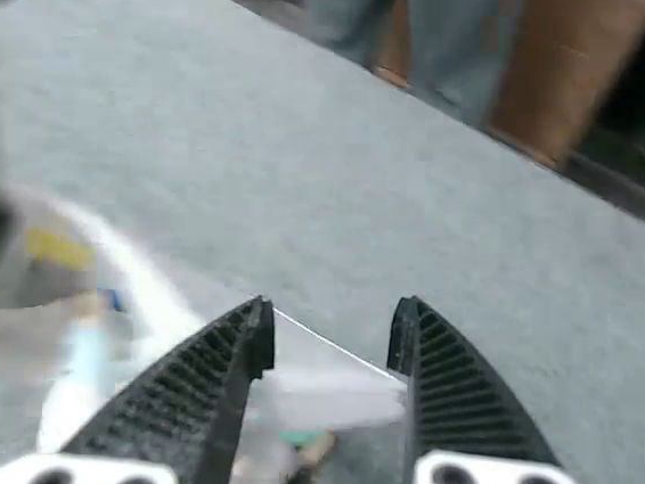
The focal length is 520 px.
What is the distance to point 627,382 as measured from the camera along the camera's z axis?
0.380 m

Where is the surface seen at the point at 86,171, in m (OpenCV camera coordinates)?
(-0.206, -0.062, 0.448)

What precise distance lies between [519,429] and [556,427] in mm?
311

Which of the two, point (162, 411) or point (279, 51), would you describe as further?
point (279, 51)

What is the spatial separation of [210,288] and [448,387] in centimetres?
31.6

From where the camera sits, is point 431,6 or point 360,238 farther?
point 431,6

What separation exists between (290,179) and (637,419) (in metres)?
0.317

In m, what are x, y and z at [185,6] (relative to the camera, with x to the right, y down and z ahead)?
(-0.157, -0.270, 0.588)

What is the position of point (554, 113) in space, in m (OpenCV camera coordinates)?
(0.470, -0.262, 1.064)

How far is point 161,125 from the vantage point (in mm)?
484

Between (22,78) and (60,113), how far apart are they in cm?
7.0

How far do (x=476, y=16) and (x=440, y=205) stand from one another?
422 millimetres

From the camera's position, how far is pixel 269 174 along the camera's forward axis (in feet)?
1.511

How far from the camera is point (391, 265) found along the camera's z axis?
0.418 m

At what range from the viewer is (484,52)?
799mm

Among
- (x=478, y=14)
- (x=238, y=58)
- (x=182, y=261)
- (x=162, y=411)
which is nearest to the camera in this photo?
(x=162, y=411)

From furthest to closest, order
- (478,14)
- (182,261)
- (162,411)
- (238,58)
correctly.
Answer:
1. (478,14)
2. (238,58)
3. (182,261)
4. (162,411)

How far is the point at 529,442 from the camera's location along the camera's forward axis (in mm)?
86

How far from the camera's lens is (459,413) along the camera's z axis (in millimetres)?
92

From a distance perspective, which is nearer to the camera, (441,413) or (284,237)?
(441,413)

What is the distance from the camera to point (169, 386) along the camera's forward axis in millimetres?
98

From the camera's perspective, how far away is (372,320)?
390 mm

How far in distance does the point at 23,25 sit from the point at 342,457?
546 mm
